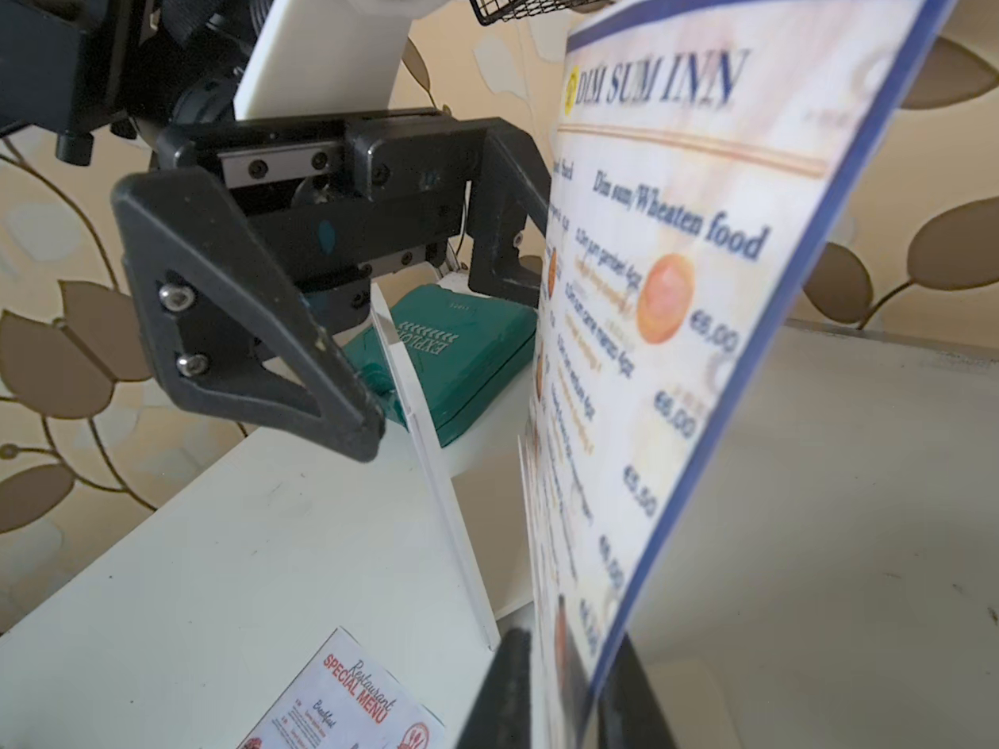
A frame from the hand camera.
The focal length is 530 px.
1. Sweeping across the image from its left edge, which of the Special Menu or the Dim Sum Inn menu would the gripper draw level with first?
the Special Menu
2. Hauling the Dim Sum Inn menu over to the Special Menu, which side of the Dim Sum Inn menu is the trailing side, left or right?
right
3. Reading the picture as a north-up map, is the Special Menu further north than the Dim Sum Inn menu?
no
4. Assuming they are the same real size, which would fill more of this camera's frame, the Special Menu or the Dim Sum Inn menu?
the Dim Sum Inn menu
